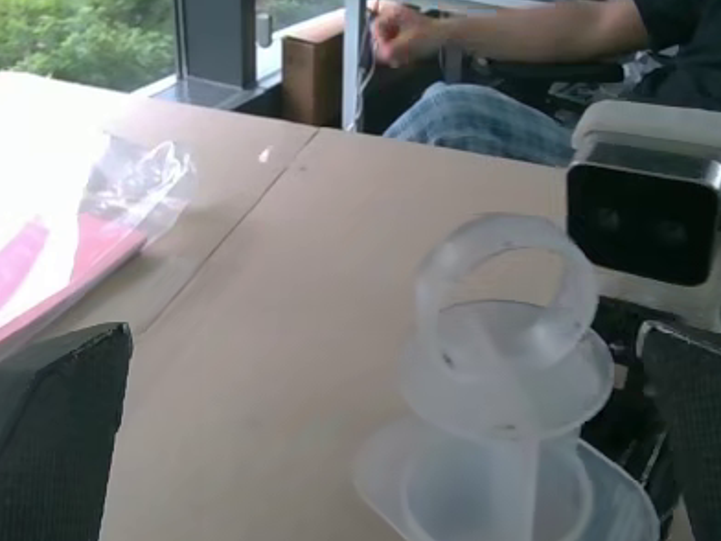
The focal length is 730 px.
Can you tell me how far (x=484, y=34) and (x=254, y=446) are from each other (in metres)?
0.78

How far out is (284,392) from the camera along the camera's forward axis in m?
0.40

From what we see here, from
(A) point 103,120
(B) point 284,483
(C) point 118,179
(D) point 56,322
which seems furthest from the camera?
(A) point 103,120

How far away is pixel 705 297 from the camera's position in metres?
0.23

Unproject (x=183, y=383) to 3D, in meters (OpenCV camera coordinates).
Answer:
(-0.100, 0.064, 0.404)

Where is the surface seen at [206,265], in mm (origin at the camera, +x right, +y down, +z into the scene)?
(-106, -3, 500)

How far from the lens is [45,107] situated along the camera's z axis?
700 mm

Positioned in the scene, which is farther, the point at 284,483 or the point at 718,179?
the point at 284,483

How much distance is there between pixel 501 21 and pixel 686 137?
839 mm

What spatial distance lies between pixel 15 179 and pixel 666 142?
1.617 feet

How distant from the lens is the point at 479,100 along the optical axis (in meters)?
0.82

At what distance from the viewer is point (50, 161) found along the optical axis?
1.918ft

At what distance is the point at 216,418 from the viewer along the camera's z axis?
382mm

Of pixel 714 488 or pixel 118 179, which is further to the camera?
pixel 118 179

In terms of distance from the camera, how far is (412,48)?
964 mm

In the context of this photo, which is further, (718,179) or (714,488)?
(718,179)

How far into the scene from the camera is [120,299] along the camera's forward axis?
1.524 feet

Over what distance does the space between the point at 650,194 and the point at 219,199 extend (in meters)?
0.41

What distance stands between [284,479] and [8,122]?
0.49 meters

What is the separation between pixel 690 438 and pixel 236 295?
40.3 centimetres

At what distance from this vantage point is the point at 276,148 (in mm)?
663

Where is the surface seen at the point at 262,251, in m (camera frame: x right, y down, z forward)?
(-0.070, -0.014, 0.519)

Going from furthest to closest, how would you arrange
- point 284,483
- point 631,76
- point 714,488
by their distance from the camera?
point 631,76
point 284,483
point 714,488
